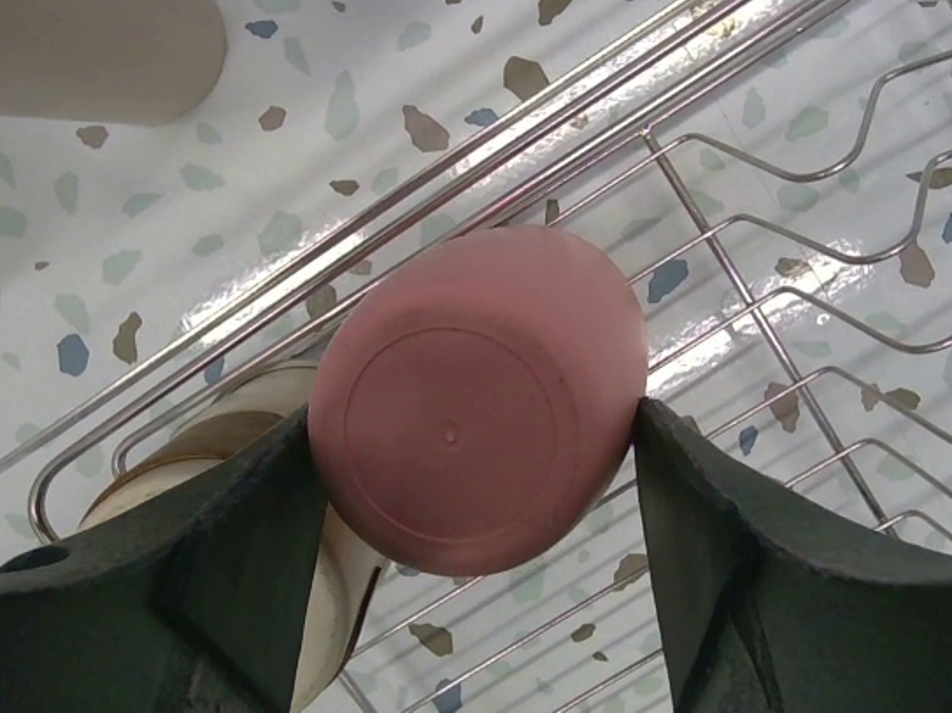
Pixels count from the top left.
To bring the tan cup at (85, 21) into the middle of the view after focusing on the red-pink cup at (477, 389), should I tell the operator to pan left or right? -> left
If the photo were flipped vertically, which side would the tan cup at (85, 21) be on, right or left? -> left
